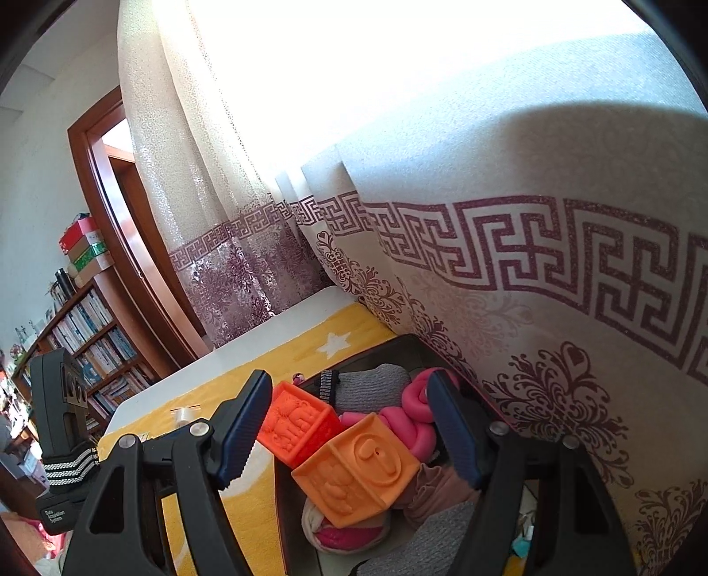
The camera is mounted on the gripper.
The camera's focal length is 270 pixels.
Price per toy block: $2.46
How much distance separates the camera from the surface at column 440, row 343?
22.9 cm
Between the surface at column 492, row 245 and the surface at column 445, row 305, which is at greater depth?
the surface at column 445, row 305
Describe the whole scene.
A dark gripper reaches toward a dark-rimmed container filled with soft-looking toy blocks, a pink knotted item and grey fabric items, set on a yellow cloth with white stars. Pale curtains with a purplish key pattern and floral designs hang beside it in front of a bright window. In the background on the left are a full bookshelf and a brown door frame.
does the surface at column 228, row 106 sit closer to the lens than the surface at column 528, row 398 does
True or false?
false
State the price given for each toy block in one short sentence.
Each toy block costs $2.46.
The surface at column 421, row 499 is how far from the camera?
13.7 cm
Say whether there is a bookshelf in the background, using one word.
Yes
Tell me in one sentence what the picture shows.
The picture shows a gripper over a container of colourful blocks and soft items on a table beside patterned curtains.
